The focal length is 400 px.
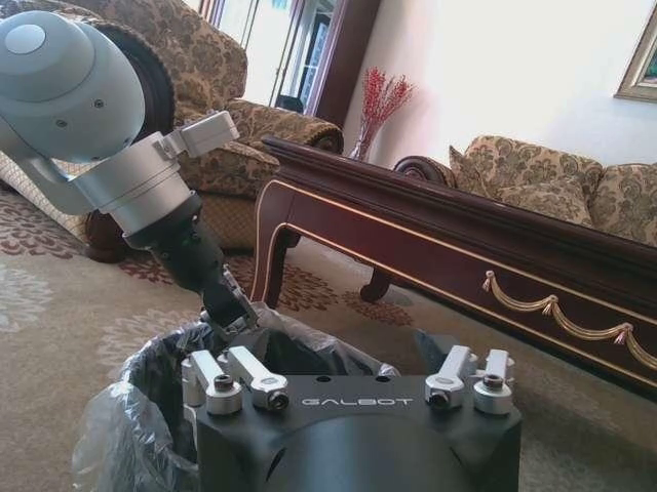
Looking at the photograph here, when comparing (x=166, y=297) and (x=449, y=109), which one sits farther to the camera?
(x=449, y=109)

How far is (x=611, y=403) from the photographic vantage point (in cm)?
138.0

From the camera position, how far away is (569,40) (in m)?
2.46

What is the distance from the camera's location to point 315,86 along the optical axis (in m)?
3.03

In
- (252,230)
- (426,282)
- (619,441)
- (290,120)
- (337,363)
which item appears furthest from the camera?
(290,120)

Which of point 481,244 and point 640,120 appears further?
point 640,120

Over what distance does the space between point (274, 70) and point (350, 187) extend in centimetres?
284.0

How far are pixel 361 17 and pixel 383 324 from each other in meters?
2.60

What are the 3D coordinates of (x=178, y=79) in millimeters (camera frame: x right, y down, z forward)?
(-617, -720, 1702)

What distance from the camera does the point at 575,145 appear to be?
96.38 inches

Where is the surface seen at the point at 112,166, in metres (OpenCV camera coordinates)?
(-0.153, -0.060, 0.291)

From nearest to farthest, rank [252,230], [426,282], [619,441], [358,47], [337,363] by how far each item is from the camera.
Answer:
[337,363] → [426,282] → [619,441] → [252,230] → [358,47]

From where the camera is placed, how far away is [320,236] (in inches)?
38.23

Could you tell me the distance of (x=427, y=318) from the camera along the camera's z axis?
1.70m

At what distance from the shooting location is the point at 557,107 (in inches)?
98.44

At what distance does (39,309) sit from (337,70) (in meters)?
2.74

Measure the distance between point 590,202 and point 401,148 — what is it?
137.0cm

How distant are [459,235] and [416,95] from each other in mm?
2550

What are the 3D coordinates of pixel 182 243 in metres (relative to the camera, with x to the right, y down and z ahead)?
(-0.114, -0.004, 0.325)

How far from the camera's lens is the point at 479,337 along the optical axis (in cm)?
166.0

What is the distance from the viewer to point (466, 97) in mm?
2817

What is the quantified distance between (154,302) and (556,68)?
2707 mm

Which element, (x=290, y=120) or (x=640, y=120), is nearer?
(x=290, y=120)
